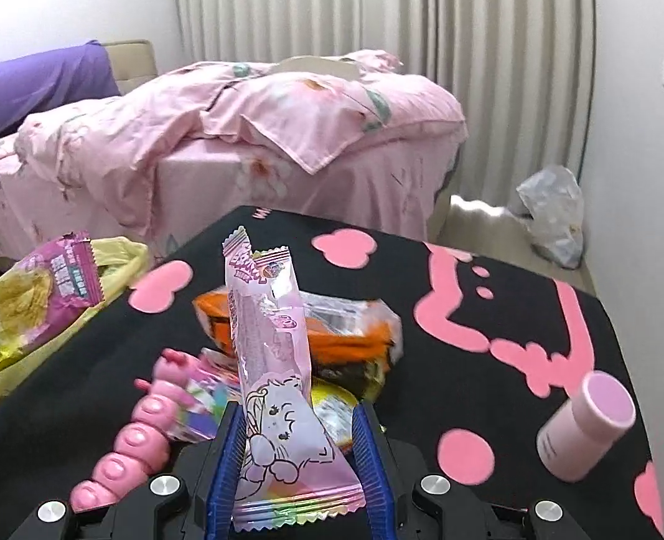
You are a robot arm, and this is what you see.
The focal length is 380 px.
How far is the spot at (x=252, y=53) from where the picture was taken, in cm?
around 231 cm
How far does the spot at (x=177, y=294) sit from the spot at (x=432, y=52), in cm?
around 210 cm
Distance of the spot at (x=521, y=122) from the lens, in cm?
around 187 cm
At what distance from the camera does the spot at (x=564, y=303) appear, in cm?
around 41 cm
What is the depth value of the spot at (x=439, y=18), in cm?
around 175 cm
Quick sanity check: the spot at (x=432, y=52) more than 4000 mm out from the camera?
no
